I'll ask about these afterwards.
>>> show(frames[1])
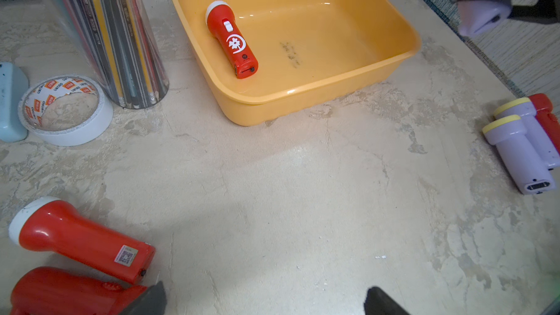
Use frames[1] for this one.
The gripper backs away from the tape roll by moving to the right.
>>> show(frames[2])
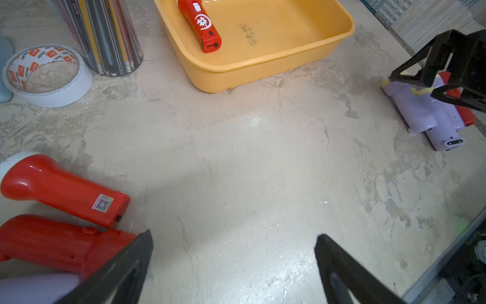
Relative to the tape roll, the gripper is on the right.
